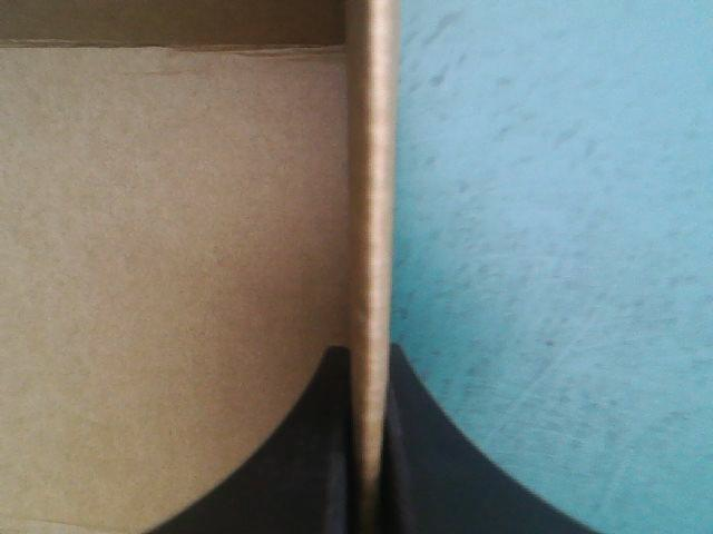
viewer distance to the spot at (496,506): 2.5 in.
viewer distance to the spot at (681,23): 7.9 in.
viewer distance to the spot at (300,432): 3.3 in.
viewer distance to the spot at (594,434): 8.1 in.
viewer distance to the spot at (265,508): 2.5 in.
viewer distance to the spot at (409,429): 3.3 in.
